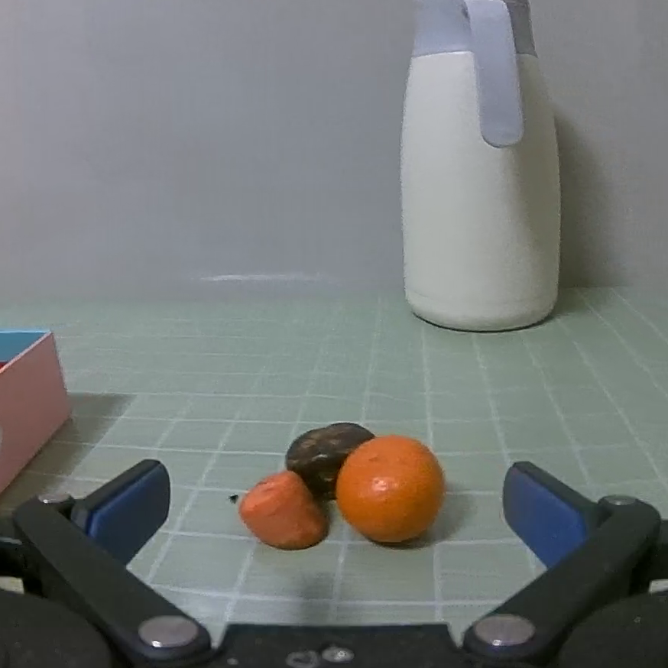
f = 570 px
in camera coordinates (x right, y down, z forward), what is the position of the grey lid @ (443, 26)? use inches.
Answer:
(3.0, -8.9, 14.6)
